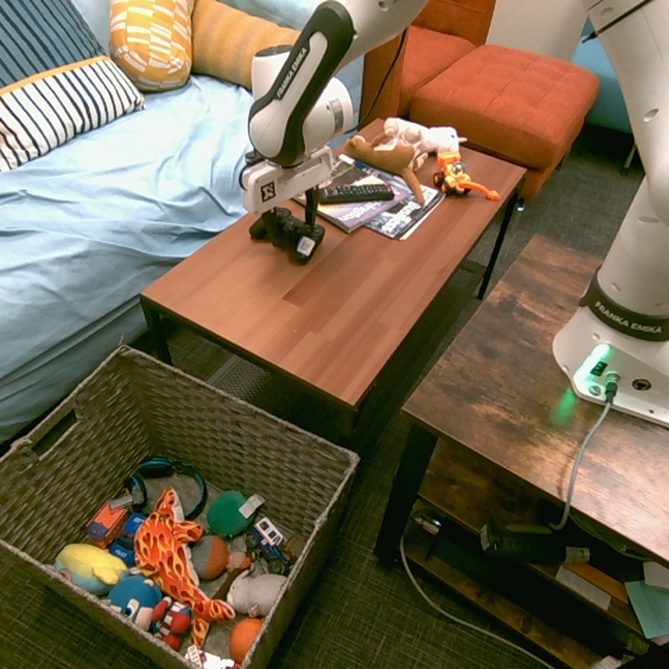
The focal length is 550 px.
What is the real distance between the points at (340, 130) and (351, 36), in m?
0.200
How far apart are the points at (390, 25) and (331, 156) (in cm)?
37.1
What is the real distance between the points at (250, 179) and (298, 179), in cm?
10.5
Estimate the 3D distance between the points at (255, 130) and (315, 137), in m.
0.088
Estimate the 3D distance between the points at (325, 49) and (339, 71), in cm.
3.5
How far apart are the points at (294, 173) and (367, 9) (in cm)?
37.7
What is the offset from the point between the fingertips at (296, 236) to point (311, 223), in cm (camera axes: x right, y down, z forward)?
3.0, -2.7, 0.9
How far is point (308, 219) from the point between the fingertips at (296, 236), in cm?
4.4
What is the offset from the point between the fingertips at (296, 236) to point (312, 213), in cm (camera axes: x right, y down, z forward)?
3.5, -4.2, -1.2
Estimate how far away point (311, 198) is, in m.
1.067
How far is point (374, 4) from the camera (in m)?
0.652
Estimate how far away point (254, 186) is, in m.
0.941
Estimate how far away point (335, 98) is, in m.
0.836
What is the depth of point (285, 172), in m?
0.971
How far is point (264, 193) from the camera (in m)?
0.964
